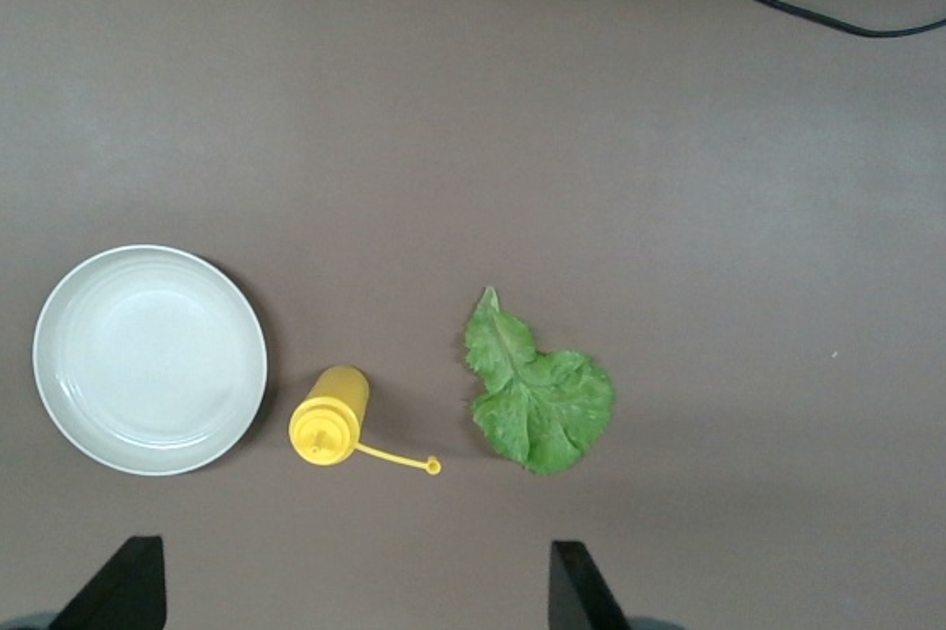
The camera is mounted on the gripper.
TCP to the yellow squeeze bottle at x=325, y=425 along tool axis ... 10.4 in
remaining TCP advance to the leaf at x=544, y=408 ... 15.7 in
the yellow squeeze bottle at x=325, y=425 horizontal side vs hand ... Left
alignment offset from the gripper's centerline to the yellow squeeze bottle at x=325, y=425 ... Left 1.6 in; down 1.6 in
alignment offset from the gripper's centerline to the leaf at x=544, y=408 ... Right 5.2 in; down 2.6 in
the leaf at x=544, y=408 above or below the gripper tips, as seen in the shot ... Above
